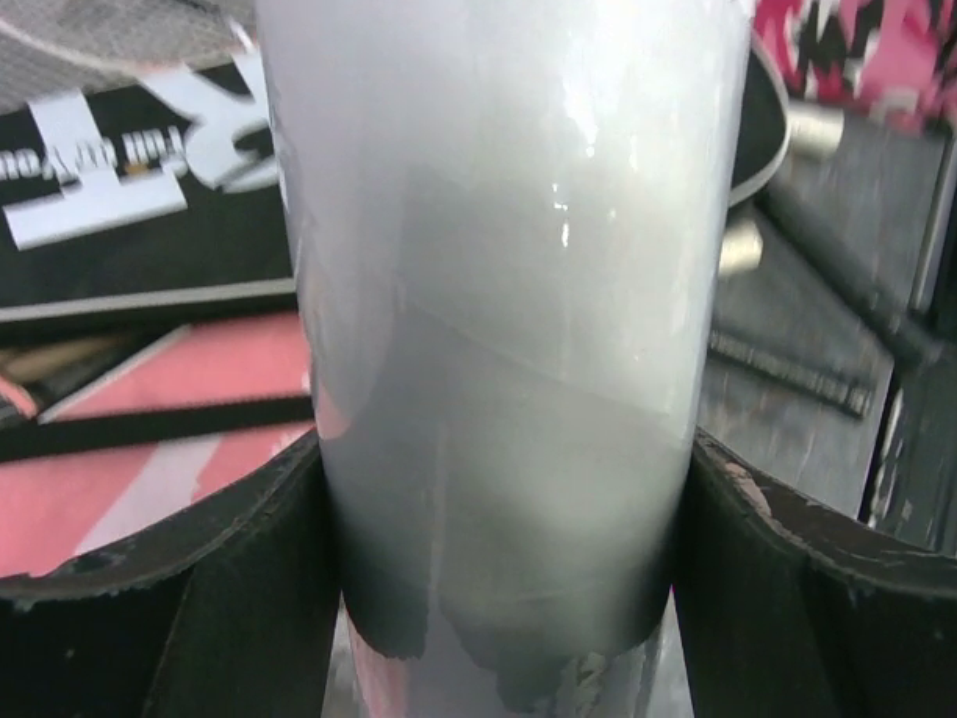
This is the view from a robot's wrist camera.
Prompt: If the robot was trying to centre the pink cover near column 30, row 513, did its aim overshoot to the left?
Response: no

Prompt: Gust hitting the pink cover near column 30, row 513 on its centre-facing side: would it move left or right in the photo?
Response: left

